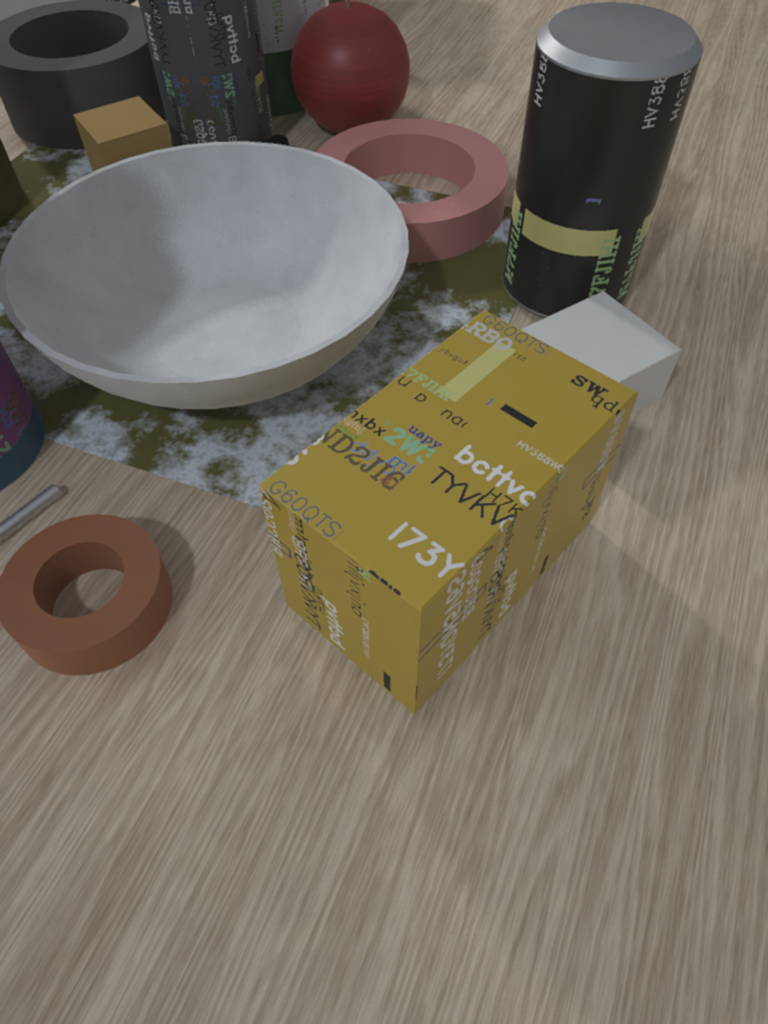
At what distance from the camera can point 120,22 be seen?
19.49 inches

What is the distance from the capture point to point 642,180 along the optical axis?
0.312 meters

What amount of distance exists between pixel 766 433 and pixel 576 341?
0.096 m

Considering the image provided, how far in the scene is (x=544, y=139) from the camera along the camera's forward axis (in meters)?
0.309

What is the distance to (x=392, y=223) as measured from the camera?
342 mm

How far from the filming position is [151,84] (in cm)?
48.1

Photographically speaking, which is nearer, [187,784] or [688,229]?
[187,784]

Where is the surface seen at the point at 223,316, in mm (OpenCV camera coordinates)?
(-82, -100, 372)

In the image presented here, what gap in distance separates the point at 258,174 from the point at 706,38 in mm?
422

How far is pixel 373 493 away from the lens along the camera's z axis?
0.708 ft

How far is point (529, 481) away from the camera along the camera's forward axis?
0.715 feet

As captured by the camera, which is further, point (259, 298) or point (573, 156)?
point (259, 298)

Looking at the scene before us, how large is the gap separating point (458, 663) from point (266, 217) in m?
0.265

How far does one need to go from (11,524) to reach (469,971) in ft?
0.761

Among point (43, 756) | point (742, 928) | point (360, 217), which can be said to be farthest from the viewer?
point (360, 217)

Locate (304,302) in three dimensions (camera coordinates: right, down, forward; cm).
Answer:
(-4.1, -10.8, 37.7)

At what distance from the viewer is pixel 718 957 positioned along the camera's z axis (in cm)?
20.9
